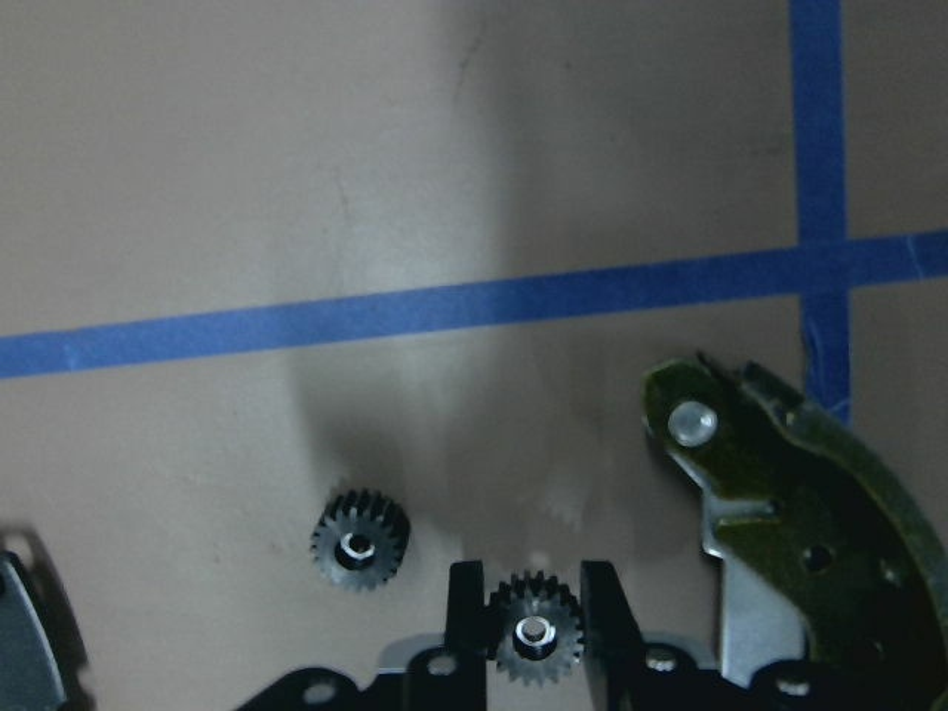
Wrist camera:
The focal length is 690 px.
Any idea how wide the black gear located at (360, 536) is? I need it in cm.
Looks like 2.0 cm.
Tell me how far into the scene the black gear located at (360, 536) sits, measured from the camera. I need it in cm.
16.0 cm from the camera.
